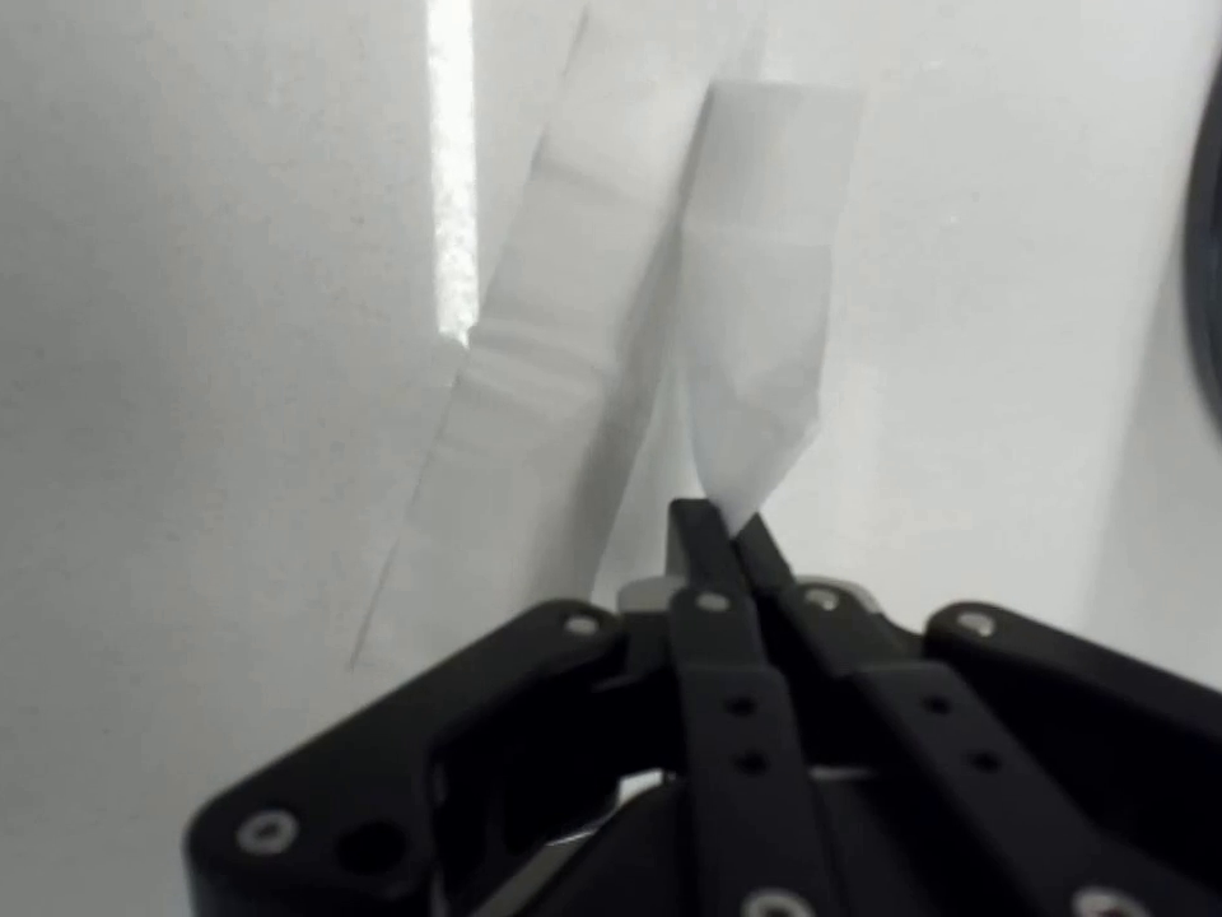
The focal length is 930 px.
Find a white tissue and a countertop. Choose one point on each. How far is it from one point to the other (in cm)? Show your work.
White tissue: at (761, 280), depth ≈ 16.0 cm
Countertop: at (101, 511), depth ≈ 15.0 cm
Difference in the image plane ≈ 11.5 cm
Depth difference = 16.0 - 15.0 = 1.0 cm
Straight-line distance = sqrt(difference in the image plane^2 + depth difference^2) = sqrt(11.5^2 + 1.0^2) = 11.5 cm
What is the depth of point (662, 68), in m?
0.16
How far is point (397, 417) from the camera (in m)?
0.16
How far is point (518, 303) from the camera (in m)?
0.17
